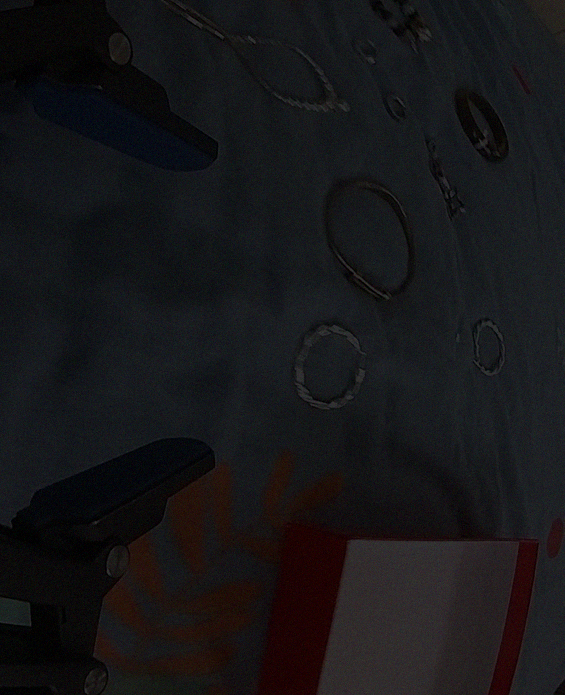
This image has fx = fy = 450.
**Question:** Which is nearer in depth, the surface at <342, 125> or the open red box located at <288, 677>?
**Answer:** the open red box located at <288, 677>

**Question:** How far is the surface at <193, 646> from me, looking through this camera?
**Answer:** 0.152 m

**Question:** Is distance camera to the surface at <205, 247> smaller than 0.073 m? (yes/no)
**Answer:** no

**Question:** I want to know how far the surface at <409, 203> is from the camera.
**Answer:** 0.260 m

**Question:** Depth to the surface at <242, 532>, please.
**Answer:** 0.174 m

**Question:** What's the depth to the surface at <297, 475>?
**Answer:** 0.194 m

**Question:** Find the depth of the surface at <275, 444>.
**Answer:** 0.188 m

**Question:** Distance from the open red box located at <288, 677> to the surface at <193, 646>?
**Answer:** 0.041 m

